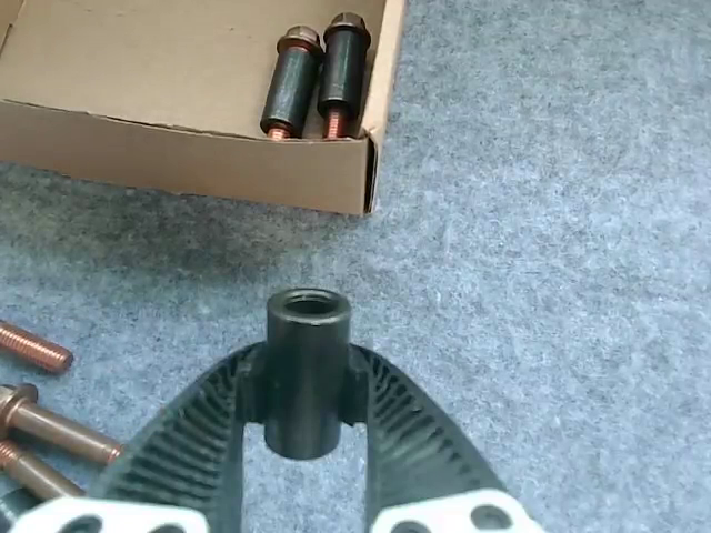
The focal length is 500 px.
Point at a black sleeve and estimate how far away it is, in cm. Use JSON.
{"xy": [302, 334], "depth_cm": 10.9}
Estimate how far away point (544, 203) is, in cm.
21.1
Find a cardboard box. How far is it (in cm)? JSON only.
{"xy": [190, 150], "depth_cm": 16.9}
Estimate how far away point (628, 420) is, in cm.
18.6
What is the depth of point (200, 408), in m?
0.100
